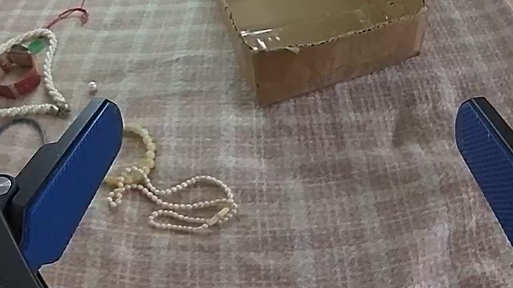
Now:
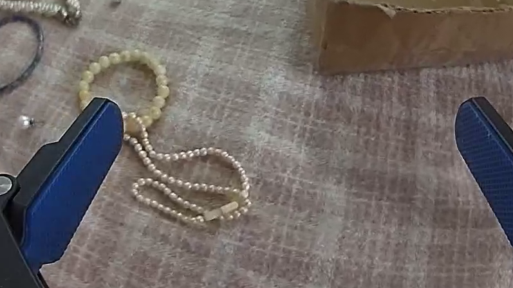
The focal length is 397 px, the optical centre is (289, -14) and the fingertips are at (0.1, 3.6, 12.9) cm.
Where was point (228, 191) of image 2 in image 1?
[219, 201]
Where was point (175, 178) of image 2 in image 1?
[179, 204]
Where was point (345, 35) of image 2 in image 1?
[269, 74]
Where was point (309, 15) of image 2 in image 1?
[241, 67]
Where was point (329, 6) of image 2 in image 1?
[253, 57]
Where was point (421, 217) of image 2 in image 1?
[362, 186]
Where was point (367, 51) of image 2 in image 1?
[287, 82]
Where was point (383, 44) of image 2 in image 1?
[297, 74]
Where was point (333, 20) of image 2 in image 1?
[258, 66]
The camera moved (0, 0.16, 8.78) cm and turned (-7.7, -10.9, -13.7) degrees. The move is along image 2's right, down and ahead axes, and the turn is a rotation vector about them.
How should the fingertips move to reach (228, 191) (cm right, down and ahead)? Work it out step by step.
Same point in image 1: (219, 201)
Lens distortion: too large to triangulate
Estimated depth ≈ 18.3 cm
Right of the camera ≈ -3.1 cm
Down from the camera ≈ 10.6 cm
Offset = (right, down, depth) - fingertips = (-3.1, 10.6, 18.3) - (0.1, 3.6, 12.9) = (-3.2, 7.0, 5.4) cm
Would closing now pinch that exact spot? no
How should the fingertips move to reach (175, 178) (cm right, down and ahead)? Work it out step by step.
Same point in image 1: (179, 204)
Lens distortion: too large to triangulate
Estimated depth ≈ 18.8 cm
Right of the camera ≈ -6.1 cm
Down from the camera ≈ 10.3 cm
Offset = (right, down, depth) - fingertips = (-6.1, 10.3, 18.8) - (0.1, 3.6, 12.9) = (-6.2, 6.7, 5.9) cm
Would closing now pinch that exact spot? no
